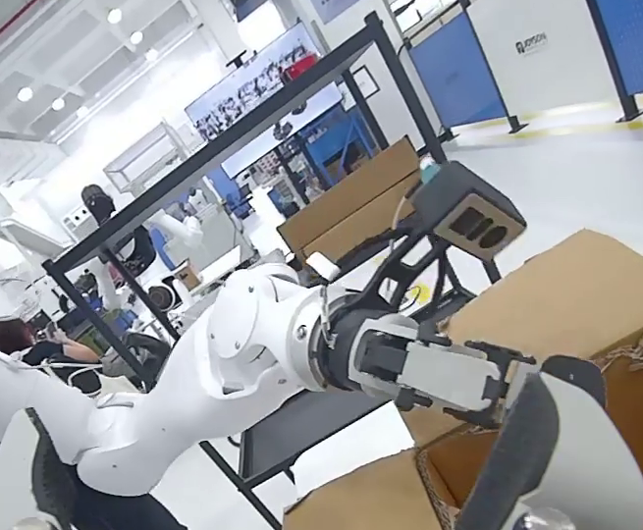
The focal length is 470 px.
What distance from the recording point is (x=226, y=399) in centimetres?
39.3

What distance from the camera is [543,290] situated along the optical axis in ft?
1.403

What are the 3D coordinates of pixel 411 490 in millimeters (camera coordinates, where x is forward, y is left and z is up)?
(313, -62, -161)

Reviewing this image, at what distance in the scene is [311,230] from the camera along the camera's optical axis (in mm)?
970

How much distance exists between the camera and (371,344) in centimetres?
28.2

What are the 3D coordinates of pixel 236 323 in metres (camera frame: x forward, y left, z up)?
(0.378, 0.073, -0.052)

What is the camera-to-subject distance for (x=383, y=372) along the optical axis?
28.1 centimetres

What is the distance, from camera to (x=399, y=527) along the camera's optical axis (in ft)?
0.951

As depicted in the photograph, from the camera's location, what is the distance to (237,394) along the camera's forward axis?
15.48 inches

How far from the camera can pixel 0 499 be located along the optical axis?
7.7 centimetres

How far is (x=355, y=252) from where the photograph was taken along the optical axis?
0.954m

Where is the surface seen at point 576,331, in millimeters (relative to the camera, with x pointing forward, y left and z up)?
(367, -193, -54)
